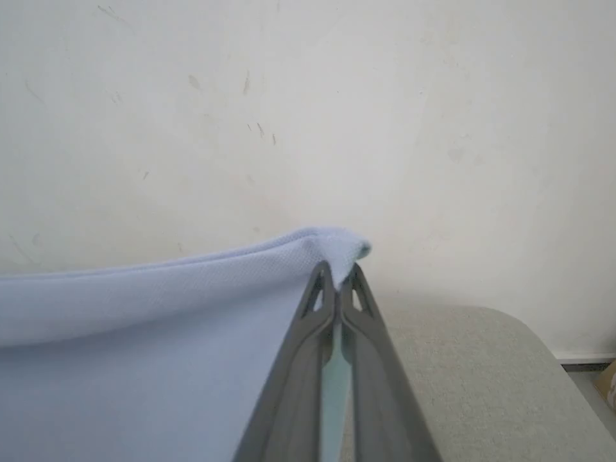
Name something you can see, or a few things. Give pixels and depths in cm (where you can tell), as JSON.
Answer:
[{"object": "garment", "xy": [124, 333]}, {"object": "pale wall", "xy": [342, 115], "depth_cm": 43.1}]

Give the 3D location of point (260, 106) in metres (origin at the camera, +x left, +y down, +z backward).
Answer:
(0.063, -0.166, -0.429)

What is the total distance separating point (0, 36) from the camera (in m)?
0.39

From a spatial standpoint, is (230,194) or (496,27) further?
(230,194)

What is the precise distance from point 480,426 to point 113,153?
1.869 ft

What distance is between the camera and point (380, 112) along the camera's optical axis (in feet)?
1.40

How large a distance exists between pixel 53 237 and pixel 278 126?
16.20 inches

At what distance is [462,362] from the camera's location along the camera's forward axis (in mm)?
377

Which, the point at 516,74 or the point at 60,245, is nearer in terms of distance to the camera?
the point at 516,74

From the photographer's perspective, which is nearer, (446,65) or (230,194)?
(446,65)

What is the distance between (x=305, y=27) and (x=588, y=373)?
3.175 ft

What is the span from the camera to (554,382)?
35.9 cm

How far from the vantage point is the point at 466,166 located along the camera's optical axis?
0.46 metres

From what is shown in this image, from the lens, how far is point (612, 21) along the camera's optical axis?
0.34m

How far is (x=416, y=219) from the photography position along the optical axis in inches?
20.31

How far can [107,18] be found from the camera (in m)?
0.38

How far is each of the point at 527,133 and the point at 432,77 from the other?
17.0 cm

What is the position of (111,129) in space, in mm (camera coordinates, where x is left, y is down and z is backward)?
(264, -137, -448)
